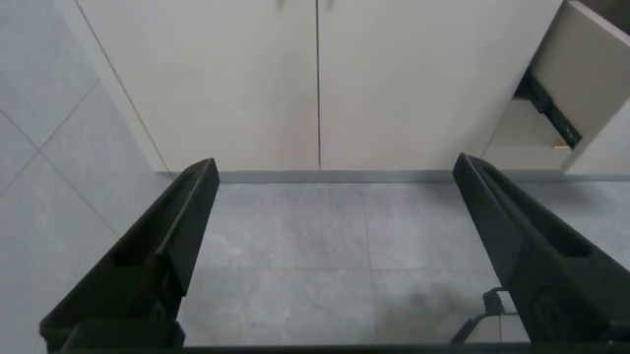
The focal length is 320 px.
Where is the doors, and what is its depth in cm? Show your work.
Location: (311, 79)
Endpoints: (123, 85), (516, 85)
Size in pixels = 516 - 123 = 393 px
Physical size ≈ 82.7 cm
Distance = focal length * physical size / size in pixels = 320 * 82.7 / 393 = 67.3 cm
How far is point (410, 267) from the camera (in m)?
0.824
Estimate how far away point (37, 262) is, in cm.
51.4
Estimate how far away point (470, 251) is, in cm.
85.0
